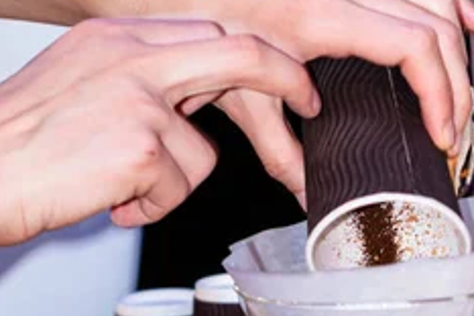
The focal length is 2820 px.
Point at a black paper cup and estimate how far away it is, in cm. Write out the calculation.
Position in the image: (375, 174)
Edge pixels: (342, 60), (399, 261)
Apparent size = √((399 - 342)² + (261 - 60)²) = 209 px
Real size ≈ 9.1 cm
Distance from the camera = focal length · real size / apparent size = 2820 · 9.1 / 209 = 122.8 cm
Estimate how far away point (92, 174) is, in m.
1.283
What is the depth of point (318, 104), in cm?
128.2
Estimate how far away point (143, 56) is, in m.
1.280
